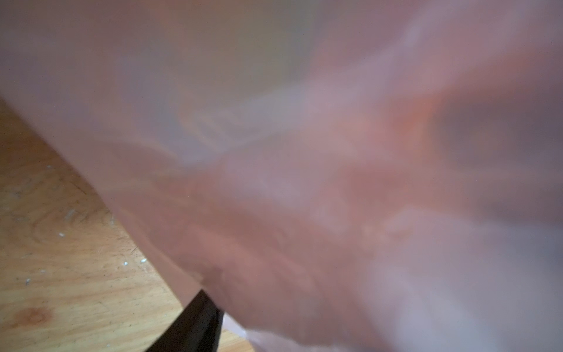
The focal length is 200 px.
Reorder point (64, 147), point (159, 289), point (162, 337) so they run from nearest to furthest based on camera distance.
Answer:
point (162, 337) < point (64, 147) < point (159, 289)

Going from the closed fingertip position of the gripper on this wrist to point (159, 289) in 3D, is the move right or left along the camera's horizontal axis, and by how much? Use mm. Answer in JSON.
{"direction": "left", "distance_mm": 89}

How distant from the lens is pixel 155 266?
0.437ft

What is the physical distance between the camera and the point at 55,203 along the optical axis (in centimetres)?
10.9

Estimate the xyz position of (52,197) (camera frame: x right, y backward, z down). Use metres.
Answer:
(-0.128, -0.108, 0.015)

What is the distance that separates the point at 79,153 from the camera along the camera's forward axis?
10.9 centimetres

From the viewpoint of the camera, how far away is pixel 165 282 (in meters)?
0.14

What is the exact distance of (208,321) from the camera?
7.6 cm

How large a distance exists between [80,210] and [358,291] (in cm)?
15.5

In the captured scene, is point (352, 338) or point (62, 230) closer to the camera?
point (62, 230)

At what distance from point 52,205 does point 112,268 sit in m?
0.05

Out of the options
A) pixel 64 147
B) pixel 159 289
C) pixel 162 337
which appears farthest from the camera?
pixel 159 289

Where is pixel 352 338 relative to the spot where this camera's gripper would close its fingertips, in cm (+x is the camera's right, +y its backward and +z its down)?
(5.2, -5.9, 7.1)

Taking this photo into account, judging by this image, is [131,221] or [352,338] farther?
[352,338]

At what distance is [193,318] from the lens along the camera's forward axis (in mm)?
66

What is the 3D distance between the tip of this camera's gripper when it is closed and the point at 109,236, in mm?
113

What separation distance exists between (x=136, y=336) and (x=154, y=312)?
0.02 meters

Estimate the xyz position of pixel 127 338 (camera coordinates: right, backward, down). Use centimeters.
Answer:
(-11.0, -13.6, 10.9)

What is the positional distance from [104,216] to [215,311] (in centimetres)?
9.4

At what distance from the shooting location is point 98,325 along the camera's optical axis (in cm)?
12.7

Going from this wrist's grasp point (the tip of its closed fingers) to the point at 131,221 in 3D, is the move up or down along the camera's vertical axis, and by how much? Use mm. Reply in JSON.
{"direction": "up", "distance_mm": 21}

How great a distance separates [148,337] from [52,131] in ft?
0.46

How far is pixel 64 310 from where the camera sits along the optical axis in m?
0.12

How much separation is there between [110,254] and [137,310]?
0.04 m

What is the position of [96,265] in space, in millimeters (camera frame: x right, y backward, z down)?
(-117, -122, 56)

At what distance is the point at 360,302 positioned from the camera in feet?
0.26

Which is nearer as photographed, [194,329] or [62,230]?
[194,329]
